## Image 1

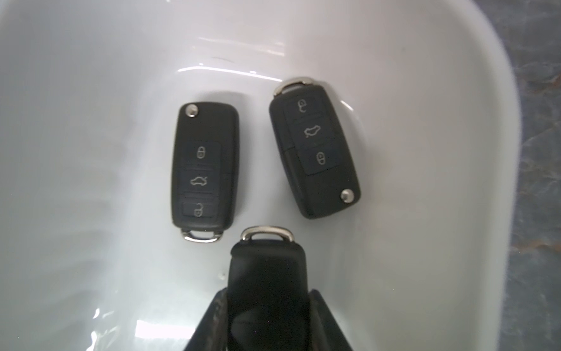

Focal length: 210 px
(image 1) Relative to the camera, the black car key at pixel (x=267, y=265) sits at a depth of 0.083 metres.
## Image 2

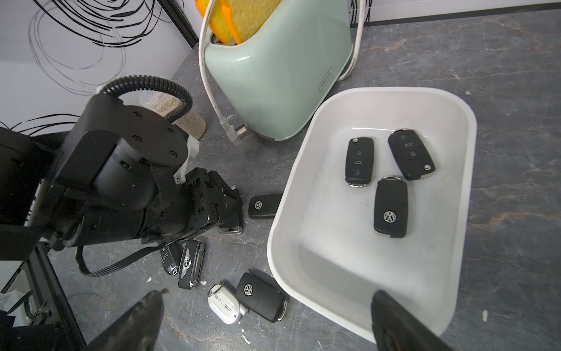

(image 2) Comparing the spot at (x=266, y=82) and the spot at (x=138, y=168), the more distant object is the spot at (x=266, y=82).
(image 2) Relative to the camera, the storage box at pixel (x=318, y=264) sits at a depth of 0.269 metres.
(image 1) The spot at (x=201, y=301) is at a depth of 0.115 metres.
